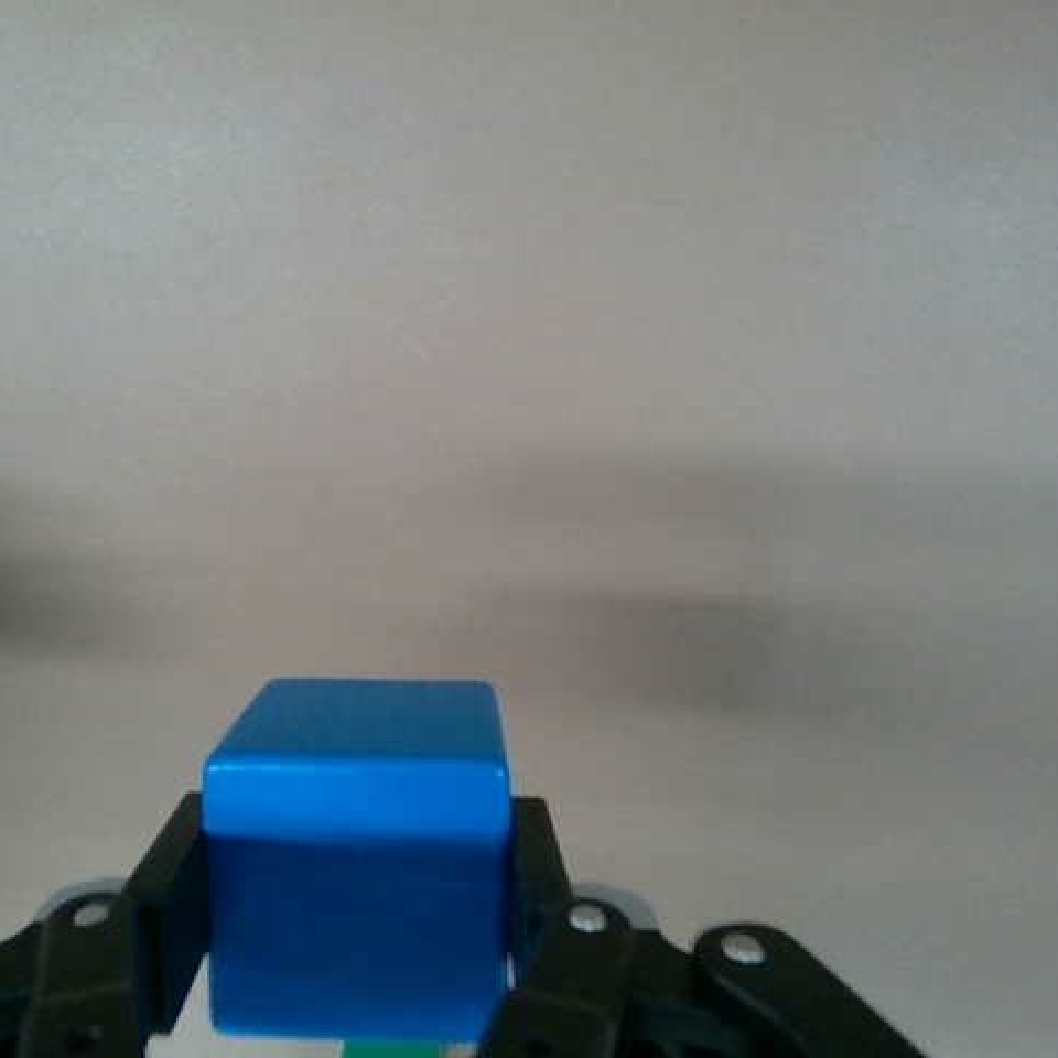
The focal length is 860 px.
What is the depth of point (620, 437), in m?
0.39
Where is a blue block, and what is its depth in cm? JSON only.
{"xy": [355, 799], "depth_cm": 13.3}
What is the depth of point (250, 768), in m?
0.13
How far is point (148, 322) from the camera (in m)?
0.39
